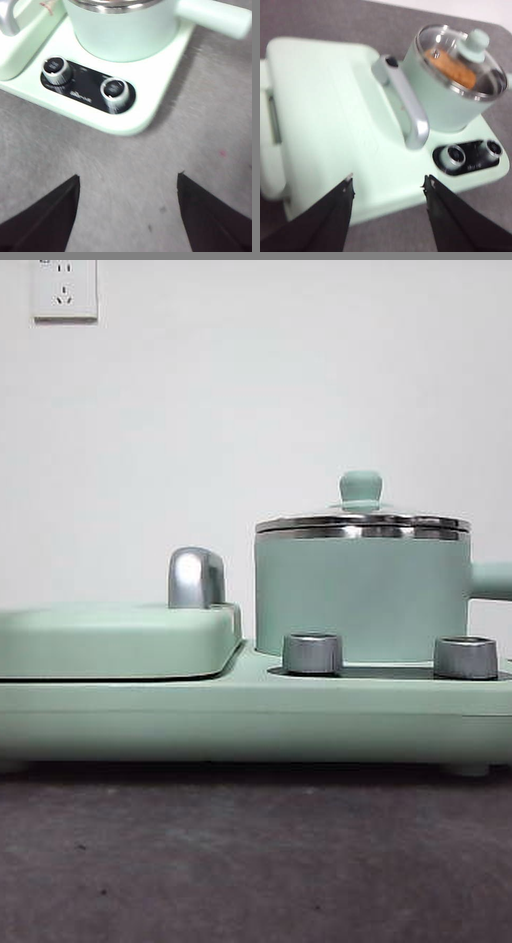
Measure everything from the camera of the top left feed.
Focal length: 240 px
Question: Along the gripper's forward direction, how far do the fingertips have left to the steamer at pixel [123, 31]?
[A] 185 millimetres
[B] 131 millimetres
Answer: [A] 185 millimetres

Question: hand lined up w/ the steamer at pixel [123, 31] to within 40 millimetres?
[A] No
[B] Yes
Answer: [A] No

